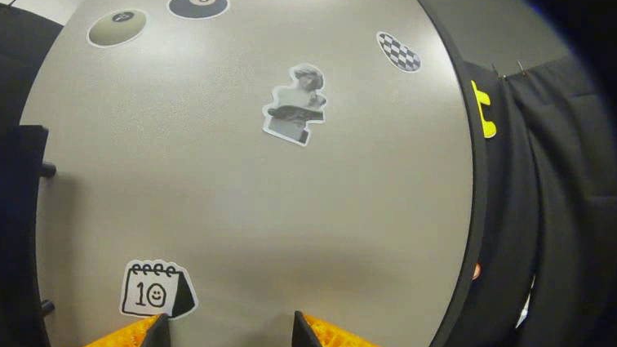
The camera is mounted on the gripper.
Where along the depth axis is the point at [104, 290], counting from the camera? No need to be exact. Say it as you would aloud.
Eleven centimetres.
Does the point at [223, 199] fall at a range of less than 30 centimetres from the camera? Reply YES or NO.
YES.
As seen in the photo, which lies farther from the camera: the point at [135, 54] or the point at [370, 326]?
The point at [370, 326].
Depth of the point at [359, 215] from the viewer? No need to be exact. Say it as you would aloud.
Eighteen centimetres.
